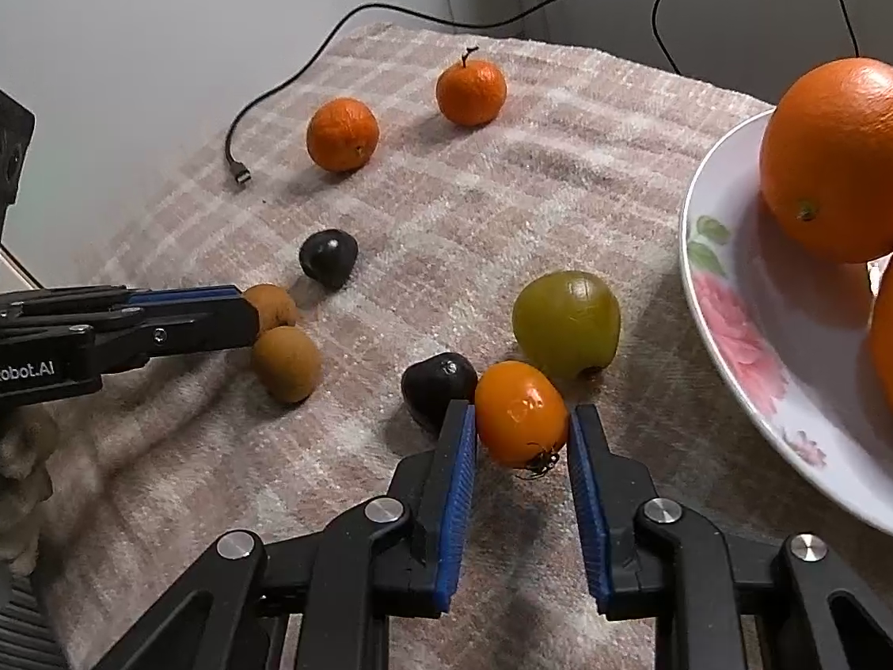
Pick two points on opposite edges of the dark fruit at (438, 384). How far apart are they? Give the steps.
Physical size ≈ 2.4 cm
Endpoints: (409, 413), (466, 358)
Size in pixels = √((466 - 409)² + (413 - 358)²) = 79 px
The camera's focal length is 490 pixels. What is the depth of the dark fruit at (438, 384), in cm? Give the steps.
Distance from the camera = focal length × physical size / size in pixels = 490 × 2.4 / 79 = 14.9 cm
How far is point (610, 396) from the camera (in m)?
0.15
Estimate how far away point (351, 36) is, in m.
0.37
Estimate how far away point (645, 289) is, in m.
0.17
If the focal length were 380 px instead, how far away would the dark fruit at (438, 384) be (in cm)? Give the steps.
Distance from the camera = focal length × physical size / size in pixels = 380 × 2.4 / 79 = 11.5 cm
